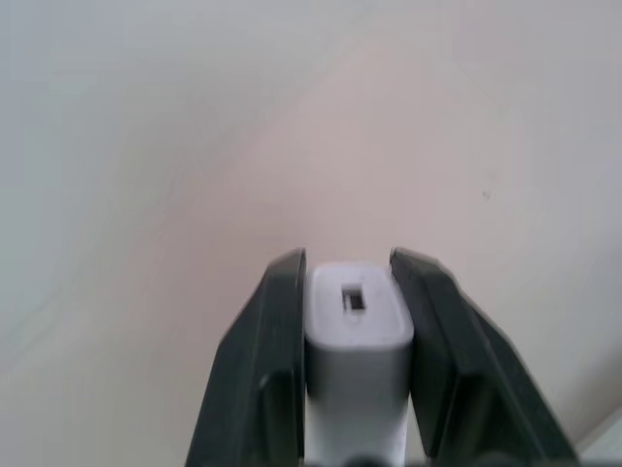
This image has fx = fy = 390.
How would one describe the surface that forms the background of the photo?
The background is a plain, pale, smooth surface with soft shading.
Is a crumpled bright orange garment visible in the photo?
No, there is no such garment in view.
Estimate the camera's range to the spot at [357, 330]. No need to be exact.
7 cm.
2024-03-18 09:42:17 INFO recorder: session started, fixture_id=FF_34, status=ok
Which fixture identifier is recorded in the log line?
FF_34
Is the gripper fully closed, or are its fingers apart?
Partly open, fingers apart
